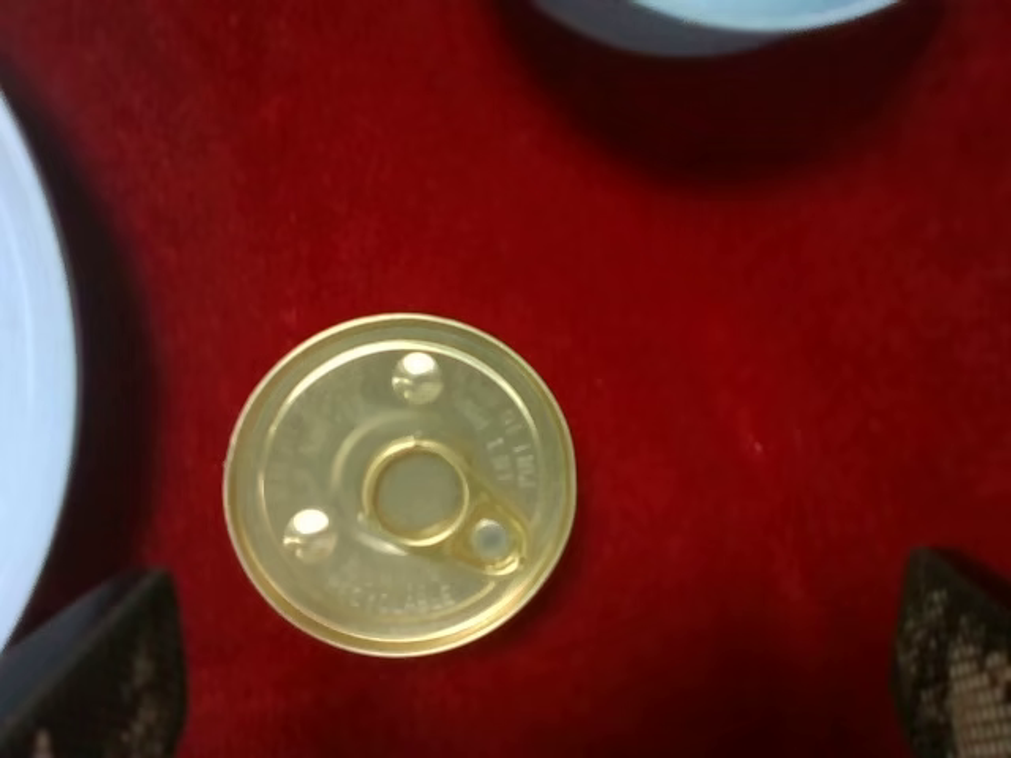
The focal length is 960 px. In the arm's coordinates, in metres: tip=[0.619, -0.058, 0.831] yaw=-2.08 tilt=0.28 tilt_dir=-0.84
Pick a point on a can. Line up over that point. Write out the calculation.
Can: at (402, 461)
Where the gripper would land: (478, 492)
Offset right in the picture ~ -0.015 m
Offset up in the picture ~ 0.006 m
Picture right, in the arm's axes = (cos(yaw), sin(yaw)) = (cos(-2.08), sin(-2.08)) = (-0.487, -0.873)
Picture up, in the arm's axes = (-sin(yaw), cos(yaw)) = (0.873, -0.487)
Move = offset right * picture right + offset up * picture up = -0.015 * (-0.487, -0.873) + 0.006 * (0.873, -0.487) = (0.013, 0.010) m
Goal = tip + move = (0.619, -0.058) + (0.013, 0.010) = (0.632, -0.048) m
Length of the move = sqrt(0.013**2 + 0.010**2) = 0.016 m
Lined up before the move (within 0.02 m)? 0.016 < 0.02, so yes
